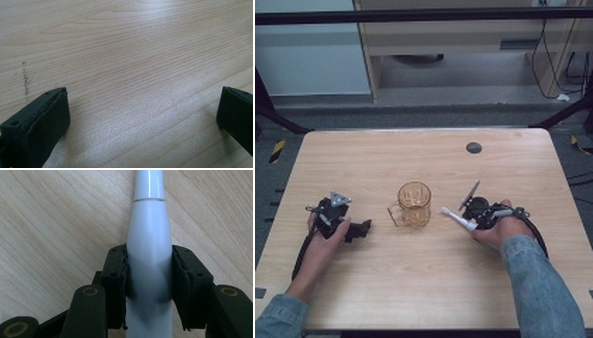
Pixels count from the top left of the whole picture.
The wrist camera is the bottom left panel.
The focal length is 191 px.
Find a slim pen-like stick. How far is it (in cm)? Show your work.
Pixel: (149, 252)
Edge pixels: (127, 248), (171, 248)
Apparent span = 171 - 127 = 44 px
Real span: about 2.1 cm
Distance from the camera = focal length * real span / apparent span = 191 * 2.1 / 44 = 9.1 cm
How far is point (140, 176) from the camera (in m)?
0.086
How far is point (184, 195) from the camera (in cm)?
11.1
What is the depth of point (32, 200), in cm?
10.4
